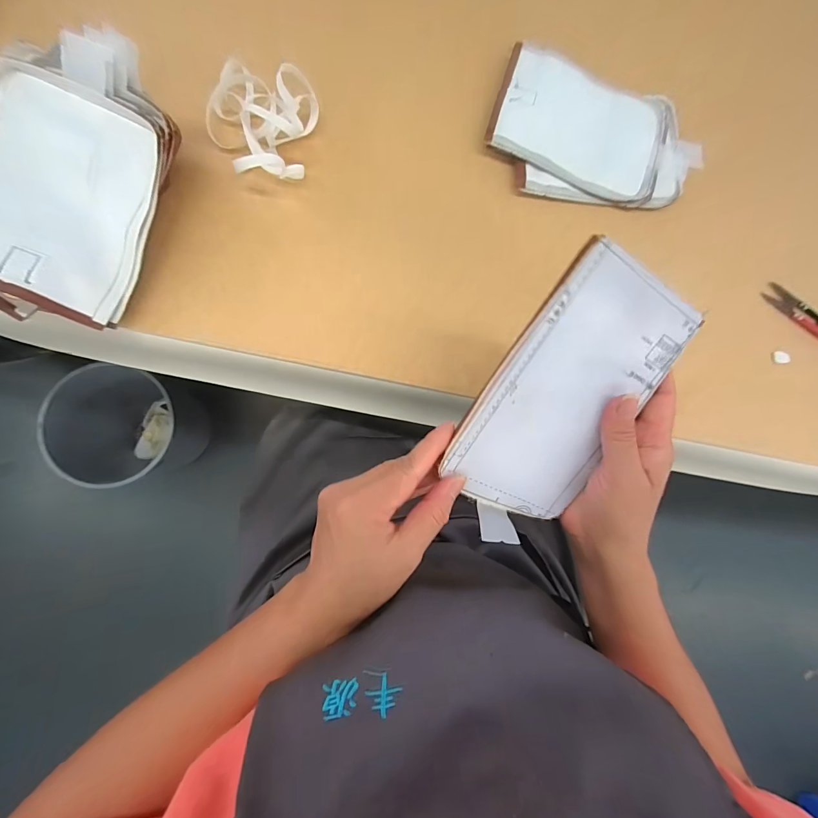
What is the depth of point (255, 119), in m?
0.335
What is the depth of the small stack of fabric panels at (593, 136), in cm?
39.9
